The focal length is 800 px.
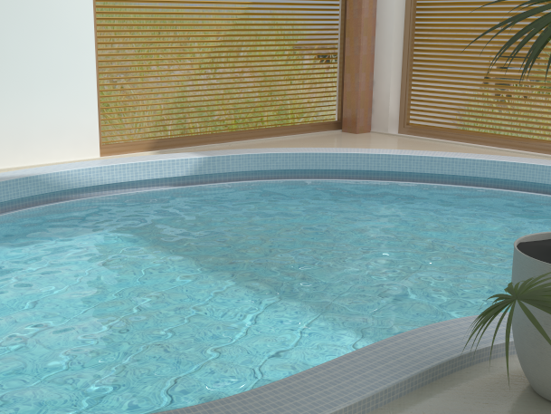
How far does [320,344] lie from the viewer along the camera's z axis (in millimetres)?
4693

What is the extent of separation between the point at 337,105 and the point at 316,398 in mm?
9390

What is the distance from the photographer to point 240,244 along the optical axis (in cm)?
681

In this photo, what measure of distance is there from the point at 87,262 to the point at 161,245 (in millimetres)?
719

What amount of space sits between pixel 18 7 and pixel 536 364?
6.87m

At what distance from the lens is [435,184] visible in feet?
30.9

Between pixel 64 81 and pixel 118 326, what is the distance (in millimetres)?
4720

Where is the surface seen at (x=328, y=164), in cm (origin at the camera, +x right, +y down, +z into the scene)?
(63, -50, 958)

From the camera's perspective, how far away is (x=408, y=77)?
1154 cm

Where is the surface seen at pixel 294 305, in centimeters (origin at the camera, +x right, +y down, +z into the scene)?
(13, 66, 534)

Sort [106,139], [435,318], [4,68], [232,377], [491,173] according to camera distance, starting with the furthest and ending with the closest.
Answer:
[106,139]
[491,173]
[4,68]
[435,318]
[232,377]

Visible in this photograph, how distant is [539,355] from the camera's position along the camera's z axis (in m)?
3.35

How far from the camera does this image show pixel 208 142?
1057 centimetres

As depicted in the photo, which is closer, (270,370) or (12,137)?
(270,370)

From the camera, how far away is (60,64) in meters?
8.83

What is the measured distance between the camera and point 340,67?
12.0 metres

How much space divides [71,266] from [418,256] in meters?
2.76

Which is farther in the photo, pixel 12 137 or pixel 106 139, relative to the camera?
pixel 106 139

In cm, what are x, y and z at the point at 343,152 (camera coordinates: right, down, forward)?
(80, -64, 955)

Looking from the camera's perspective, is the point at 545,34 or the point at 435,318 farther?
the point at 435,318

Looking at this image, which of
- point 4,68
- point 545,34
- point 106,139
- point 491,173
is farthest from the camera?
point 106,139

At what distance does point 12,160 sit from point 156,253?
2.98 meters

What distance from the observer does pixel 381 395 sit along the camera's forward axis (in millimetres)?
3365
